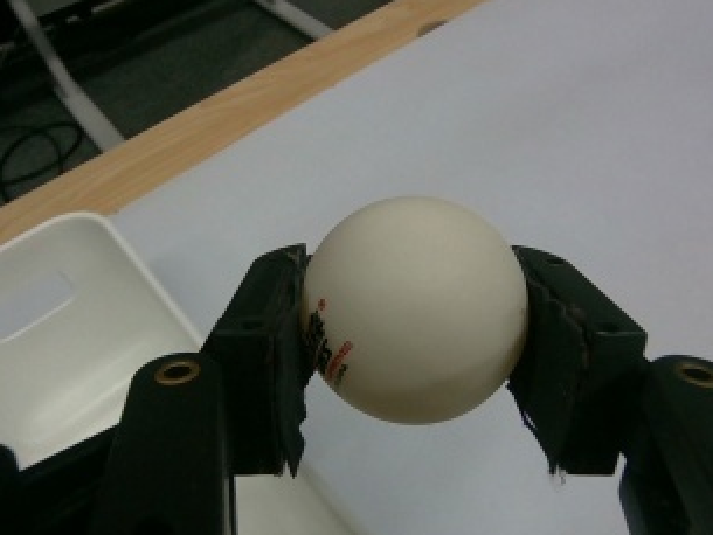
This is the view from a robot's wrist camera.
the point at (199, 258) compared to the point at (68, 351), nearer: point at (68, 351)
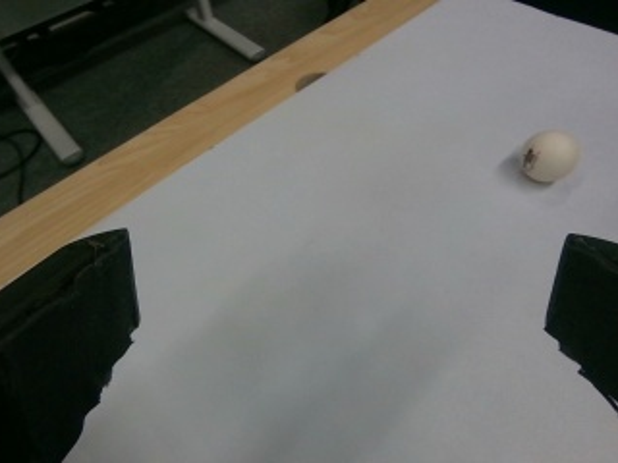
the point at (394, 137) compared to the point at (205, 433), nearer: point at (205, 433)
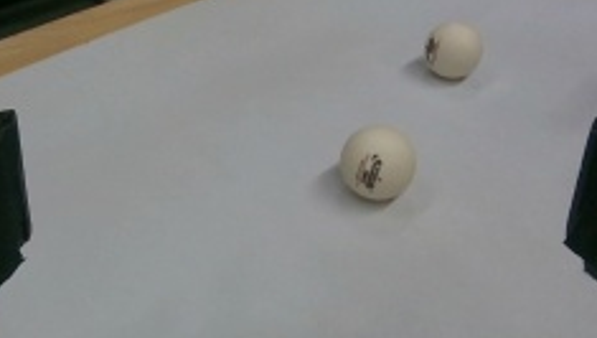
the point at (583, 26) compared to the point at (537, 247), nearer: point at (537, 247)
